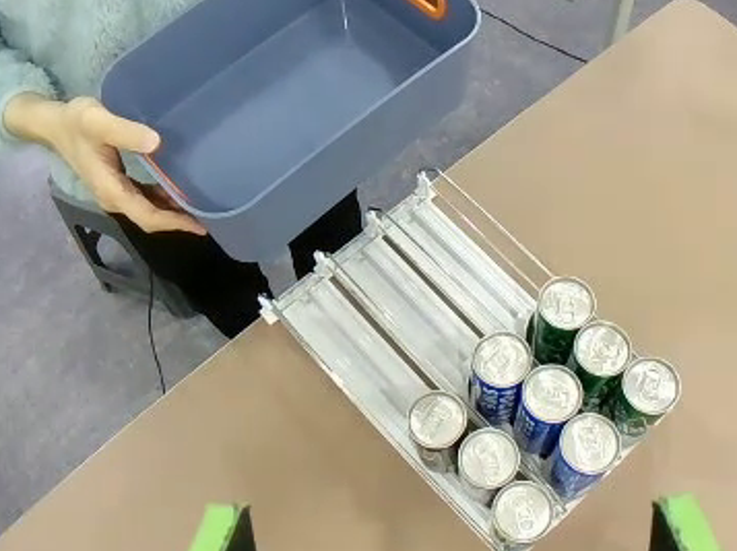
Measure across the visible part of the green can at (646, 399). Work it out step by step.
Actual size ≈ 4.8 cm
Opposite edges: (623, 376), (663, 416)
Size in the image = sqrt((663 - 623)^2 + (416 - 376)^2) = 57 px
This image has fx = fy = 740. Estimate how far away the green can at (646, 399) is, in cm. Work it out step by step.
Distance from the camera = focal length * actual size / size in the image = 740 * 4.8 / 57 = 62.3 cm
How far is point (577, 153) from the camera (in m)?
0.885
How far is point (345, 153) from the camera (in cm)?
55.7
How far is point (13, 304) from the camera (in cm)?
174.1
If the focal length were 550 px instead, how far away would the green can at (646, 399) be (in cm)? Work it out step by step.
Distance from the camera = focal length * actual size / size in the image = 550 * 4.8 / 57 = 46.3 cm
